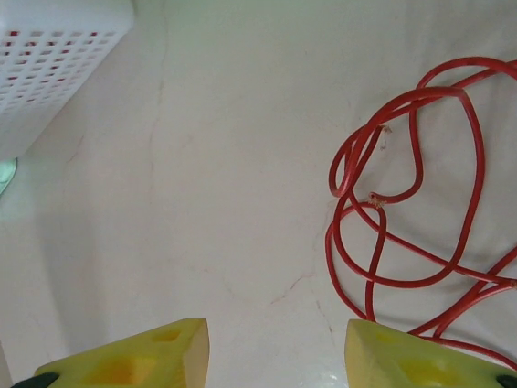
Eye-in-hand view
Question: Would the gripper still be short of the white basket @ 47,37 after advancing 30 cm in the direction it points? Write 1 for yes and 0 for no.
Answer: 0

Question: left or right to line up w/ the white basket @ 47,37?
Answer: Left!

